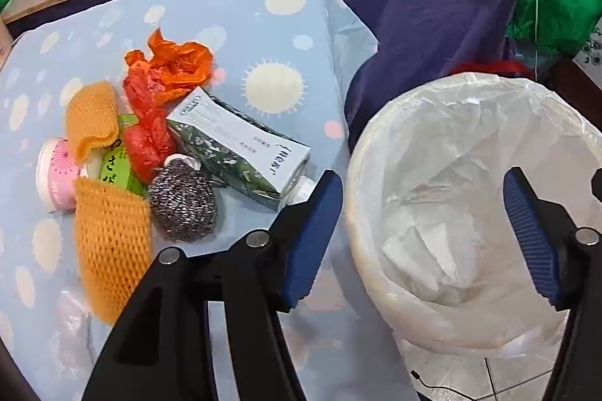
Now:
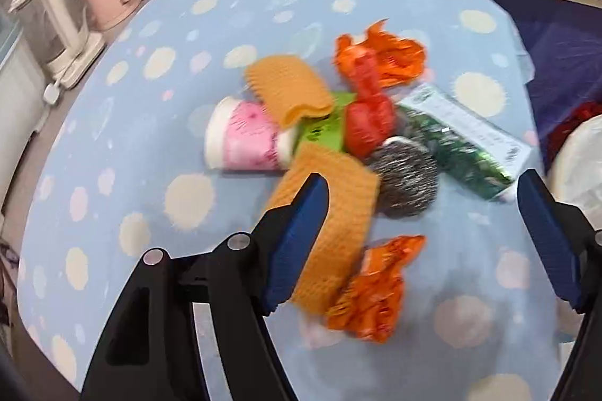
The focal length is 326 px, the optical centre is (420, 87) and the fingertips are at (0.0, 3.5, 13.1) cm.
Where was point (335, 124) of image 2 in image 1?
[124, 150]
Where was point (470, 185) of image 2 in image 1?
[253, 198]
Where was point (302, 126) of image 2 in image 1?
[103, 156]
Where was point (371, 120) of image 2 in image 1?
[146, 141]
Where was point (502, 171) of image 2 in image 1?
[264, 181]
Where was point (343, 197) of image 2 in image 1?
[116, 229]
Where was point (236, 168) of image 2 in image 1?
[65, 208]
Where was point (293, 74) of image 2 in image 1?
[87, 104]
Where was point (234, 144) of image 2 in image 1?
[55, 186]
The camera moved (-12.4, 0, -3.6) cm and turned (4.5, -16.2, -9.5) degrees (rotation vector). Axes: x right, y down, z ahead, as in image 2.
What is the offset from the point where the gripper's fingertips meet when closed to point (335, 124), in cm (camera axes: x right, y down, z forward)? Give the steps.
Match in image 1: (124, 150)
Lens distortion: too large to triangulate
Estimated depth ≈ 29.0 cm
Right of the camera ≈ -7.8 cm
Down from the camera ≈ 3.4 cm
Offset = (right, down, depth) - fingertips = (-7.8, 3.4, 29.0) - (0.0, 3.5, 13.1) = (-7.8, -0.1, 15.9) cm
Between the fingers? no
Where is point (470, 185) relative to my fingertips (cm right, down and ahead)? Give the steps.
Match in image 1: (253, 198)
Lens distortion: too large to triangulate
Estimated depth ≈ 27.9 cm
Right of the camera ≈ 4.5 cm
Down from the camera ≈ 8.7 cm
Offset = (right, down, depth) - fingertips = (4.5, 8.7, 27.9) - (0.0, 3.5, 13.1) = (4.5, 5.2, 14.8) cm
Between the fingers? no
